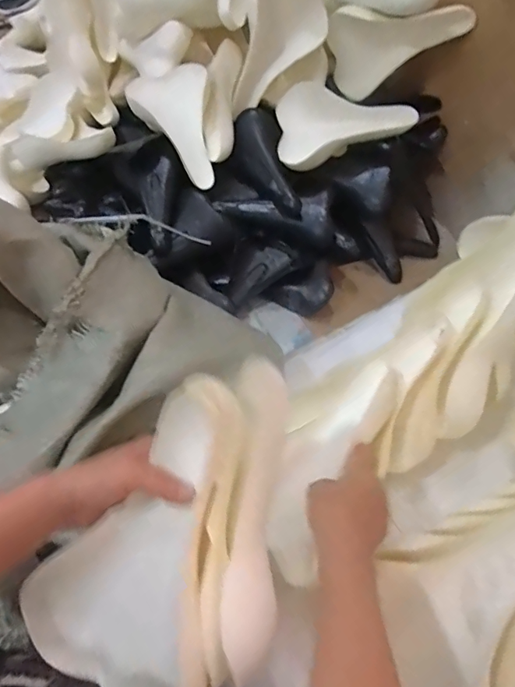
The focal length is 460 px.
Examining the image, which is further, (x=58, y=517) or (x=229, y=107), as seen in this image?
(x=229, y=107)

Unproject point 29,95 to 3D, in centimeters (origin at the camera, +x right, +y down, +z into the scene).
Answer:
(-51.1, -55.8, 101.6)

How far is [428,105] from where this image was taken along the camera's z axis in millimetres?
933

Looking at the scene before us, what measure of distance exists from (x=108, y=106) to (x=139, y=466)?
2.973 feet

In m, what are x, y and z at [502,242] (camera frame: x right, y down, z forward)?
(0.346, -0.143, 0.647)

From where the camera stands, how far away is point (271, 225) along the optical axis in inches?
34.80

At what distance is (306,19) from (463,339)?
68.6 centimetres

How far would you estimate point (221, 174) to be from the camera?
890 millimetres

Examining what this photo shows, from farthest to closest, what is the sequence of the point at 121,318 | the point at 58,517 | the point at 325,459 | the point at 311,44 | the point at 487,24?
the point at 311,44
the point at 487,24
the point at 121,318
the point at 325,459
the point at 58,517

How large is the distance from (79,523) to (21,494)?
5.2 cm

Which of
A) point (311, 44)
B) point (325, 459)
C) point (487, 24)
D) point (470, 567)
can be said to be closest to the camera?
point (470, 567)

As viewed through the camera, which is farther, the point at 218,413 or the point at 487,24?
the point at 487,24

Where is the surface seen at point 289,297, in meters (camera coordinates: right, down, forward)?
(0.061, -0.090, 0.882)

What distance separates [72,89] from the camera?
101.2cm

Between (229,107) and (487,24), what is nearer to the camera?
(487,24)

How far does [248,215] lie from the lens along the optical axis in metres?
0.891

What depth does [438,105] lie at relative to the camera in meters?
0.920

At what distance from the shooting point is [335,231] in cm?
90.5

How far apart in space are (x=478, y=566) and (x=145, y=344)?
0.437 meters

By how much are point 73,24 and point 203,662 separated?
3.945 feet

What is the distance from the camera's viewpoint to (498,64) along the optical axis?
2.616 feet

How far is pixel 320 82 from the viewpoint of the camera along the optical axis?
0.915 metres

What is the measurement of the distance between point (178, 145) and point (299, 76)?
285 mm
